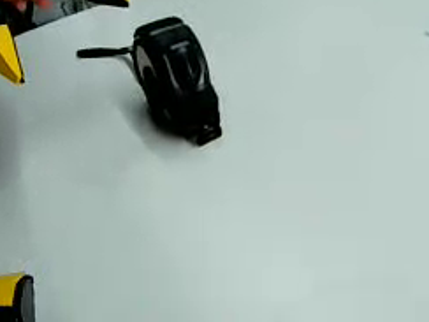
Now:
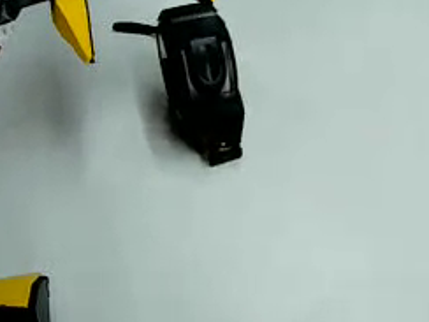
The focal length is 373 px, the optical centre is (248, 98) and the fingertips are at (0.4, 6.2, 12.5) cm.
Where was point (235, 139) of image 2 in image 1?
[215, 121]
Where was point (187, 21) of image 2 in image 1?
[162, 33]
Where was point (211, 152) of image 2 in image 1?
[199, 135]
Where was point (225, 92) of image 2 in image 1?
[200, 85]
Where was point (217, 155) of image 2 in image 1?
[203, 136]
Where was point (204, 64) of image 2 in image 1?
[186, 63]
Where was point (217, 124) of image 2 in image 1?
[198, 114]
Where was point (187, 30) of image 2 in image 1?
[164, 39]
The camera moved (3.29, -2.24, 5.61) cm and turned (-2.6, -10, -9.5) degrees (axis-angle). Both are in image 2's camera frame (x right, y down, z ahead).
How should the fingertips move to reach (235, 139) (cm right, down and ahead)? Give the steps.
Same point in image 1: (215, 121)
Lens distortion: small
With the camera's turn undone = (215, 121) rotated by (2.6, 10, 9.5) degrees = (278, 104)
Parallax in x = 278 - 235 = 43 px
Pixels from centre = 278 - 248 = 30 px
Depth = (focal length · move right - pixels from centre · move ahead) / parallax = (373 · 3.29 - 30 · 5.61) / 43 = (1227.17 - 168.3) / 43 = 1058.87 / 43 = 24.6 cm
Right of the camera = (x - centre x) · depth / focal length = (235 - 248) · 24.6 / 373 = -0.9 cm
Down from the camera = (y - centre y) · depth / focal length = (139 - 98) · 24.6 / 373 = 2.7 cm
From the fingertips = (right, down, depth) - fingertips = (-0.9, 2.7, 24.6) - (0.4, 6.2, 12.5) = (-1.3, -3.5, 12.1) cm
Between the fingers? no
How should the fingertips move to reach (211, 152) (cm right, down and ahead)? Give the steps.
Same point in image 1: (199, 135)
Lens distortion: small
With the camera's turn undone = (199, 135) rotated by (2.6, 10, 9.5) degrees = (260, 115)
Parallax in x = 260 - 211 = 49 px
Pixels from centre = 260 - 248 = 12 px
Depth = (focal length · move right - pixels from centre · move ahead) / parallax = (373 · 3.29 - 12 · 5.61) / 49 = (1227.17 - 67.32) / 49 = 1159.85 / 49 = 23.7 cm
Right of the camera = (x - centre x) · depth / focal length = (211 - 248) · 23.7 / 373 = -2.4 cm
Down from the camera = (y - centre y) · depth / focal length = (152 - 98) · 23.7 / 373 = 3.4 cm
From the fingertips = (right, down, depth) - fingertips = (-2.4, 3.4, 23.7) - (0.4, 6.2, 12.5) = (-2.8, -2.8, 11.2) cm
Between the fingers? no
